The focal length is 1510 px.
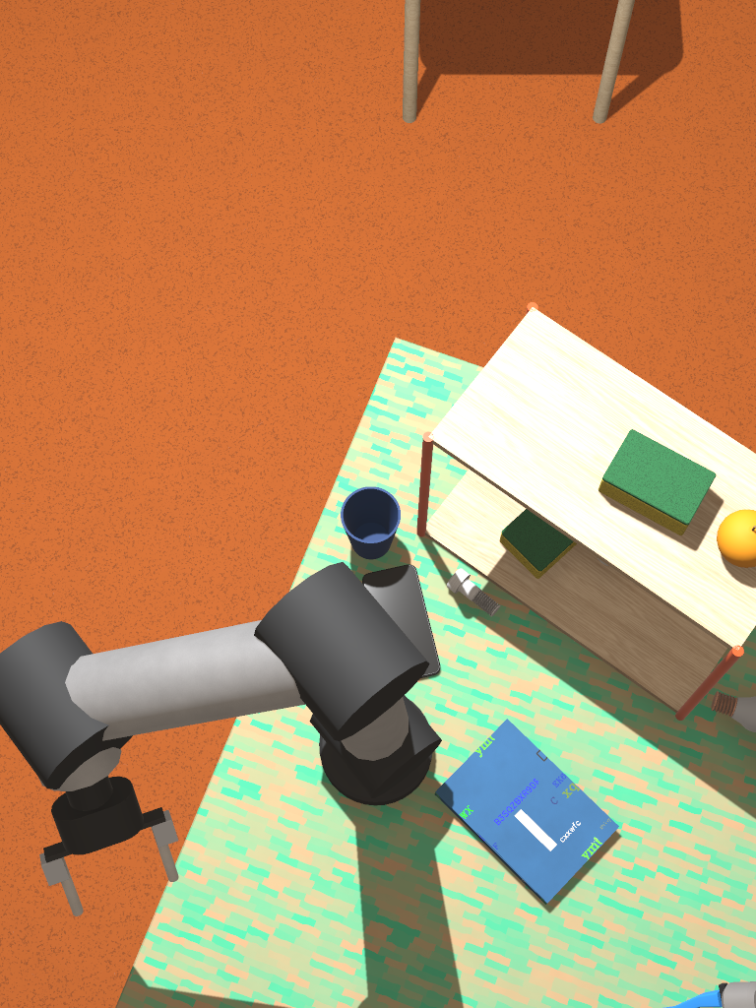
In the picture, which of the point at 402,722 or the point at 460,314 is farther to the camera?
the point at 460,314

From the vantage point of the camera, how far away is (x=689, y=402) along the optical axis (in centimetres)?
281.4

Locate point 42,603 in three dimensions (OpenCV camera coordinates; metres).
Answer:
(-0.595, 0.177, 2.685)

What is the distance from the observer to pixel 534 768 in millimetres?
1847

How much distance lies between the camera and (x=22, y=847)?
2.541 meters

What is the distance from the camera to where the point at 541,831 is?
182.1 centimetres

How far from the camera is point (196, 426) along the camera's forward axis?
2800 millimetres

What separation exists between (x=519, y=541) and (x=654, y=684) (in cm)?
24.4

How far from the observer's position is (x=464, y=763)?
6.068ft

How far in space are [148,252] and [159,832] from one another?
5.436ft

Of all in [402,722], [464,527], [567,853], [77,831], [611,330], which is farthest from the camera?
[611,330]

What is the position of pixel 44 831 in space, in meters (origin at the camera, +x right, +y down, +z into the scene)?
(-0.561, 0.551, 2.550)

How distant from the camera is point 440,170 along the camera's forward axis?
9.790ft

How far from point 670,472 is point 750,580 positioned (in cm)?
14.2

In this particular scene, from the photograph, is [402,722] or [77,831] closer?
[77,831]

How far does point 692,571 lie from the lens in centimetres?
161.0

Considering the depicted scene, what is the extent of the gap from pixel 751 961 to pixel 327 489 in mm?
1243
